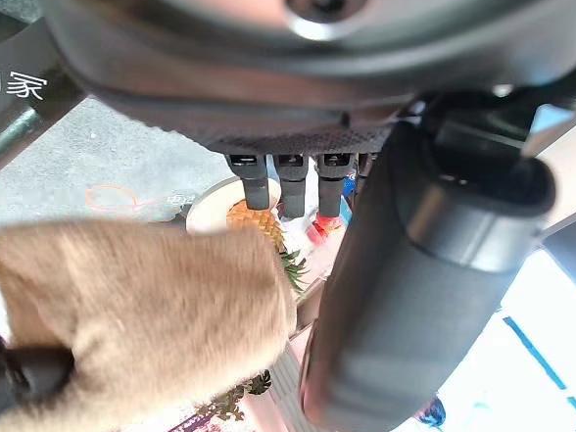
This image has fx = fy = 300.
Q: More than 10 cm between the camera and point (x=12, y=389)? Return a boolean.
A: true
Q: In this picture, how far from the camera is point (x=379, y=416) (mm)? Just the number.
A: 78
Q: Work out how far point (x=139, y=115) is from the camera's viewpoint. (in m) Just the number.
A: 0.071
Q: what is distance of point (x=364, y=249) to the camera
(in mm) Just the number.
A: 66
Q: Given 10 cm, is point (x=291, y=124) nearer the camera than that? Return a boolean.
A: true
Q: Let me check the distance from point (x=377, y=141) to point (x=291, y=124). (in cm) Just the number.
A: 2.5
